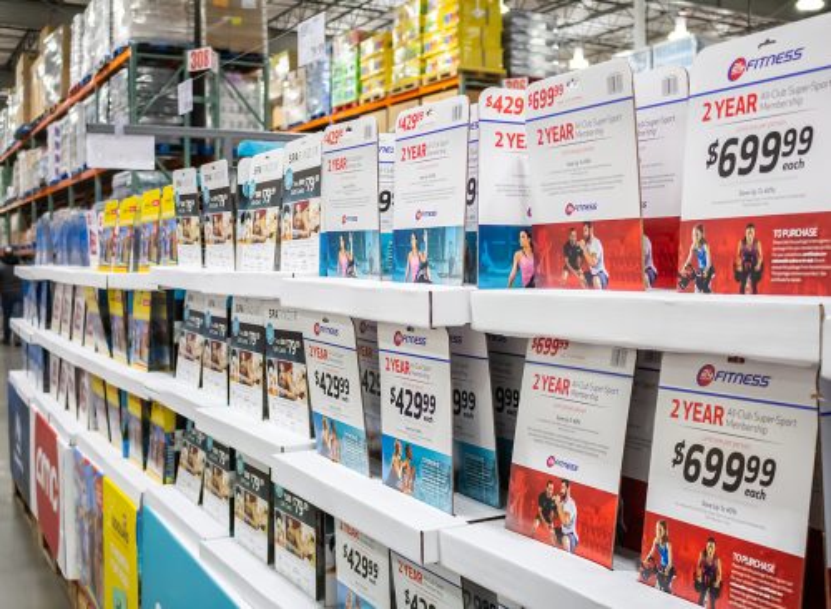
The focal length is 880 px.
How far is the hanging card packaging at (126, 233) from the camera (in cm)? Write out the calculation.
Opposite edges: (130, 196), (123, 272)
Real size ≈ 34.6 cm
Size in the image = √((130 - 123)² + (272 - 196)²) = 76 px
Distance from the camera = focal length × real size / size in the image = 880 × 34.6 / 76 = 400.6 cm
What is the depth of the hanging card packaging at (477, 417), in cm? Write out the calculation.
Opposite edges: (468, 326), (478, 501)
Real size ≈ 33.6 cm
Size in the image = √((478 - 468)² + (501 - 326)²) = 175 px
Distance from the camera = focal length × real size / size in the image = 880 × 33.6 / 175 = 169.0 cm
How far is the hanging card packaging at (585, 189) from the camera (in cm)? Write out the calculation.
Opposite edges: (578, 69), (591, 289)
Real size ≈ 34.4 cm
Size in the image = √((591 - 578)² + (289 - 69)²) = 220 px
Distance from the camera = focal length × real size / size in the image = 880 × 34.4 / 220 = 137.6 cm
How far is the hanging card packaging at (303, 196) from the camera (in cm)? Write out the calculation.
Opposite edges: (305, 135), (300, 274)
Real size ≈ 36.8 cm
Size in the image = √((305 - 300)² + (274 - 135)²) = 139 px
Distance from the camera = focal length × real size / size in the image = 880 × 36.8 / 139 = 233.0 cm
